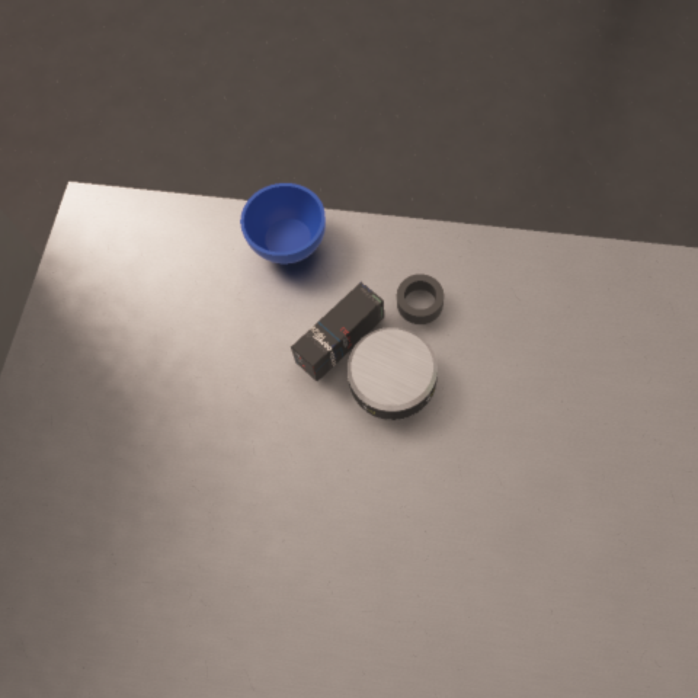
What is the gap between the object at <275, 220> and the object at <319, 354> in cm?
6
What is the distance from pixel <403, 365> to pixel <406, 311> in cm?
7
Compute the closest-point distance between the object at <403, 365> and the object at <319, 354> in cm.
1
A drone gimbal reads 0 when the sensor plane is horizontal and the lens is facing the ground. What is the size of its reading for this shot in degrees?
24
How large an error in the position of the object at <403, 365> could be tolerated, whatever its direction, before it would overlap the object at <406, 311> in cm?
2
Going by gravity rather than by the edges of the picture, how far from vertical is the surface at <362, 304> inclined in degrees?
89
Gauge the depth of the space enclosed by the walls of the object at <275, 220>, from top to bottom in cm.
4
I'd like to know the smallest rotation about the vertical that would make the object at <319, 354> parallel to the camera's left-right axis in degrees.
45
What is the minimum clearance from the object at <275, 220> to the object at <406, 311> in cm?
9
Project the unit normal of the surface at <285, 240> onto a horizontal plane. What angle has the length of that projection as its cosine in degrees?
90
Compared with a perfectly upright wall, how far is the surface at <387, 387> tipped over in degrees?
90
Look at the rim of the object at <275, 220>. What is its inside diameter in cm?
8
